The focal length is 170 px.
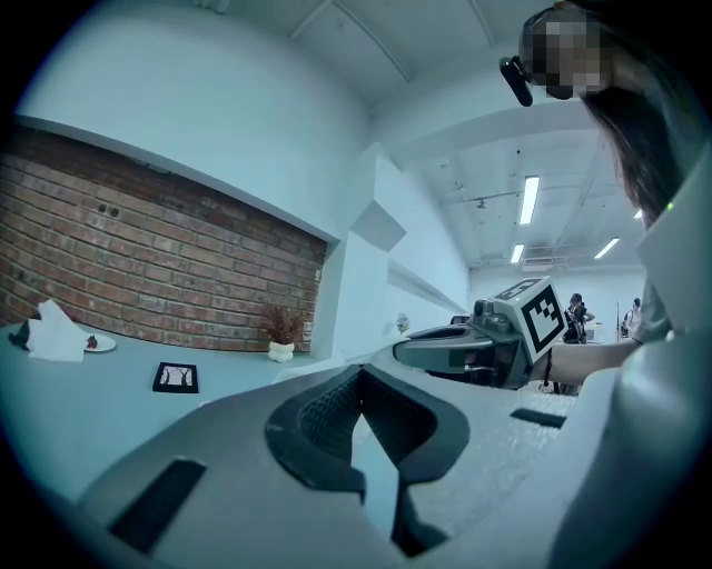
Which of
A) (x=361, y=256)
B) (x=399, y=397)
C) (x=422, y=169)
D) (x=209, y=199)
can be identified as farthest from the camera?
(x=422, y=169)

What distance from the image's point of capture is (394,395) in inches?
2.76

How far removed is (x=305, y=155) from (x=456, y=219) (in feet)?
10.774

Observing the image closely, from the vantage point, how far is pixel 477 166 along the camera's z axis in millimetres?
1867

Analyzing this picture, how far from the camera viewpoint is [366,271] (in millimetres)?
1031

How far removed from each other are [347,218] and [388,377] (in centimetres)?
97.5

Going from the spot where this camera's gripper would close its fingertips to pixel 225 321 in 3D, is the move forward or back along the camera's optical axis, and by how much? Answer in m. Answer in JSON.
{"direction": "forward", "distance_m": 0.504}

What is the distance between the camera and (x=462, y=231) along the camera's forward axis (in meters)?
3.353

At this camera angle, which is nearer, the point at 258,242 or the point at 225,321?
the point at 225,321

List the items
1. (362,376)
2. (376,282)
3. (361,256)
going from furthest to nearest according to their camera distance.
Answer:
(376,282), (361,256), (362,376)

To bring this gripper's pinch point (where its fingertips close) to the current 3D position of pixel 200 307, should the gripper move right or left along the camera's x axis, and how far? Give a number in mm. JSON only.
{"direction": "left", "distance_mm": 651}

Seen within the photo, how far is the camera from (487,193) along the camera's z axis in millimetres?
2274

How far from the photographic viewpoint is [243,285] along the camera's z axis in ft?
2.245

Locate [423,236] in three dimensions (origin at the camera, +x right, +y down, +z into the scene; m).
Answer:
(0.817, -0.578, 1.953)

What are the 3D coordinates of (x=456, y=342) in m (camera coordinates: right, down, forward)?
(0.102, 0.062, 0.153)

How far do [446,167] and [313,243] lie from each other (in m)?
2.320

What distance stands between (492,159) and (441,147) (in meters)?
1.747

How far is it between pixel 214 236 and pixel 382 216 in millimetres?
874

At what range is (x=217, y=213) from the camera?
59.2 centimetres

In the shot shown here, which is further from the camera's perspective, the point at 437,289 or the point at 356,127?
the point at 437,289

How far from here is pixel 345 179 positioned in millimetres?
1010

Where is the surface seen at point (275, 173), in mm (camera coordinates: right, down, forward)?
(-384, -515, 665)

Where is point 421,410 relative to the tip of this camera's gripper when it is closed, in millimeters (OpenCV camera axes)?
(17, -3, -55)

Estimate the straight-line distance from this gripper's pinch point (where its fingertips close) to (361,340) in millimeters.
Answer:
896

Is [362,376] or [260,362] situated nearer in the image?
[362,376]

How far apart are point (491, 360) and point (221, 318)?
33.94 inches

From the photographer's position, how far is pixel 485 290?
449.0 cm
